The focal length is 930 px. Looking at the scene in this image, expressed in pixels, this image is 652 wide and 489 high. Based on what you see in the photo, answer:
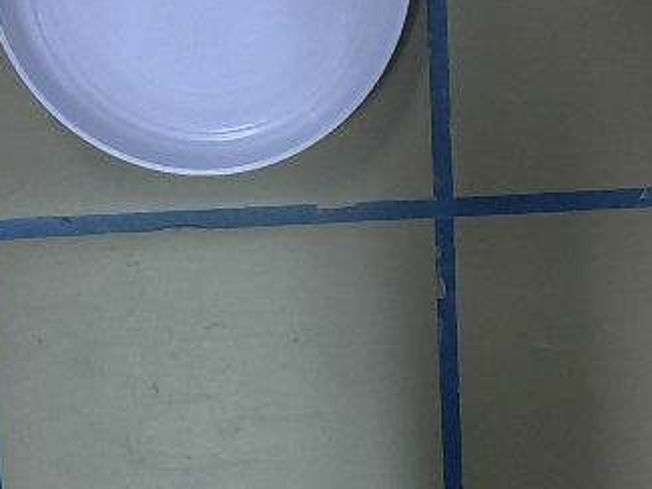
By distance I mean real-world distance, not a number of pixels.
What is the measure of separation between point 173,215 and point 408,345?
0.137 meters

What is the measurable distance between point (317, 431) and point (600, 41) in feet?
0.805

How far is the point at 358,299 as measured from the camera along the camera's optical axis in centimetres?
47.7

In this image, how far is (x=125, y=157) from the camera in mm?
449

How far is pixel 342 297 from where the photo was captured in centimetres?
47.7

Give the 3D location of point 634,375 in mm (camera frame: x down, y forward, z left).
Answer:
(69, 476, -161)

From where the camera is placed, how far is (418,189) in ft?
1.545

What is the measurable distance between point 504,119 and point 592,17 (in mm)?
66

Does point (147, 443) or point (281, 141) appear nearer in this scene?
point (281, 141)

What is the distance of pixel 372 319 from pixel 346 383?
0.119ft

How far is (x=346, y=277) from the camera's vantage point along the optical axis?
47.6 cm

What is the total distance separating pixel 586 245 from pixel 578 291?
2.4 cm

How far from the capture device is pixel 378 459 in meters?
0.484

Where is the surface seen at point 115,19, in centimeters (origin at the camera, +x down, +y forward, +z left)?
(-10.9, 46.3, 10.2)

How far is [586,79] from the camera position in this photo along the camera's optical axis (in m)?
0.464

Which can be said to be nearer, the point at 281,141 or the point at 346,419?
the point at 281,141

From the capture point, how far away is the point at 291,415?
48.3 cm

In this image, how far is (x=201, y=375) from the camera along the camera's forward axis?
0.483m

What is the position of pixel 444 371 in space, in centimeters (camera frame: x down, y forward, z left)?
(6.6, 47.9, -6.2)

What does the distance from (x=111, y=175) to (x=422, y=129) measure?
15.8 cm
